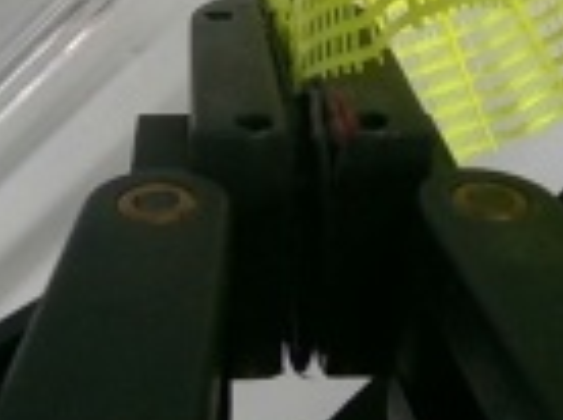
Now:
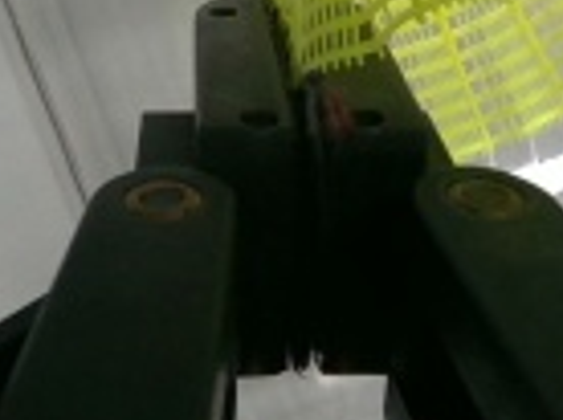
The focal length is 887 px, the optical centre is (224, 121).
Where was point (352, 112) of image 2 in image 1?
on the gripper
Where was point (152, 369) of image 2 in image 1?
on the gripper
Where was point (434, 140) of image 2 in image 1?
on the gripper
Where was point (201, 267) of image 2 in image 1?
on the gripper
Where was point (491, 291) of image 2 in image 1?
on the gripper
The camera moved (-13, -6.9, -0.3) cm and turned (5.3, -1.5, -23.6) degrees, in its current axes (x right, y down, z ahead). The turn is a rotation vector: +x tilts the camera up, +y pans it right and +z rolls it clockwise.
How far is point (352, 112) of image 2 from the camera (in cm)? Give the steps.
In image 1: it moves with the camera, so can't triangulate
Depth ≈ 8.9 cm
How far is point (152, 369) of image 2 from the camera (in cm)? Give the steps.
In image 1: it moves with the camera, so can't triangulate
Depth ≈ 6.0 cm
